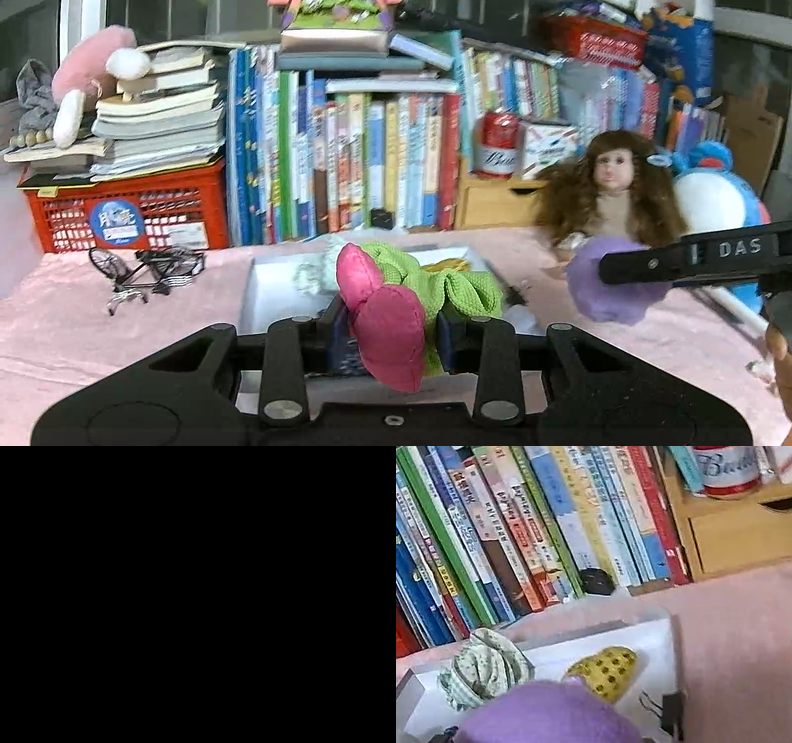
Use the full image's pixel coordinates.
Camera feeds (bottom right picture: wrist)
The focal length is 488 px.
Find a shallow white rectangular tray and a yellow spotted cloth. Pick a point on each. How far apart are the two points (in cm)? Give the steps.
Shallow white rectangular tray: pixel (669, 644), depth ≈ 41.4 cm
Yellow spotted cloth: pixel (607, 671), depth ≈ 38.8 cm
Gap in the image plane ≈ 6.2 cm
Depth gap = 41.4 - 38.8 = 2.6 cm
Total distance = √(gap in the image plane² + depth gap²) = √(6.2² + 2.6²) = 6.7 cm
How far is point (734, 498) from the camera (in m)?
0.461
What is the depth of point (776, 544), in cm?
47.7
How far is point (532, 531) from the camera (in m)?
0.573
